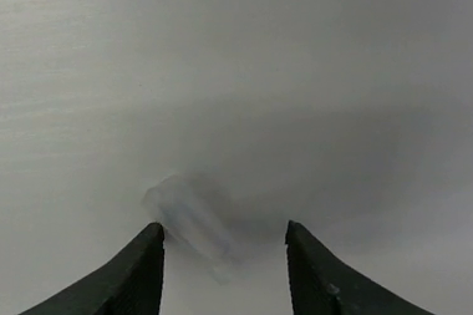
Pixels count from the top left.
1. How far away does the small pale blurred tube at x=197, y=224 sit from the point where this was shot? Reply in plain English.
Estimated at 15.1 cm.
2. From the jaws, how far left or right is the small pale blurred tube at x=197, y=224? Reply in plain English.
Just about 0.8 cm to the left.
